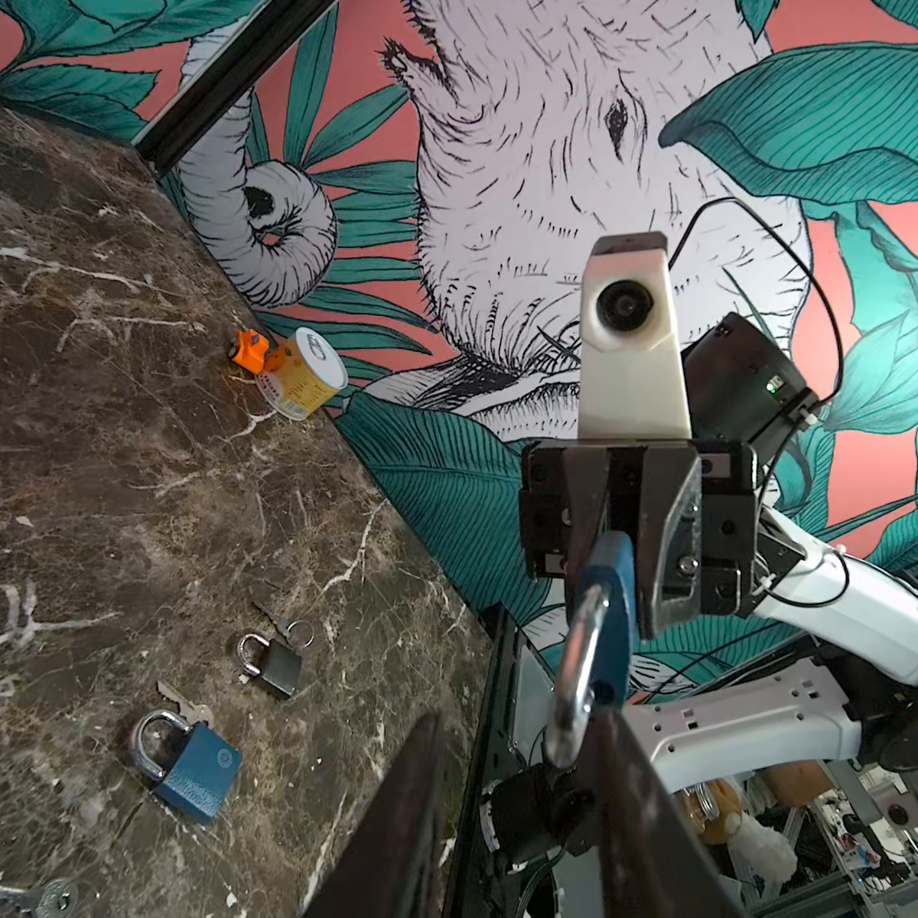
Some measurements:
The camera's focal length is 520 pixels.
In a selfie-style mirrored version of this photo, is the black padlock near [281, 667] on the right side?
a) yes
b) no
a) yes

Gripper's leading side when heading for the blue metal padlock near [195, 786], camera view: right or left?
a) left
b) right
a) left

